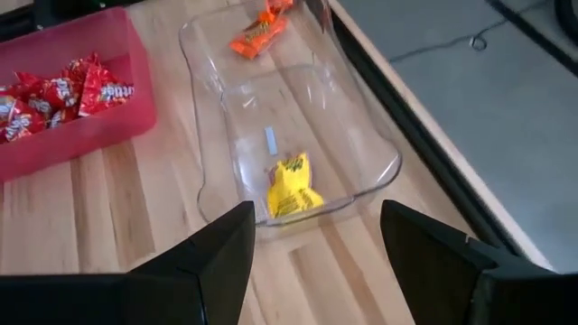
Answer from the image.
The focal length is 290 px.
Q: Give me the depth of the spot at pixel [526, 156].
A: around 1.22 meters
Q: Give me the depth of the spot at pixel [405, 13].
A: around 1.64 meters
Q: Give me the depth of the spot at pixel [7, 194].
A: around 0.38 meters
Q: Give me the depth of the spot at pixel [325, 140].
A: around 0.37 meters
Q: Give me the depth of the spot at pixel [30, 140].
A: around 0.34 meters
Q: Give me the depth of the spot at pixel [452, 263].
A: around 0.07 meters
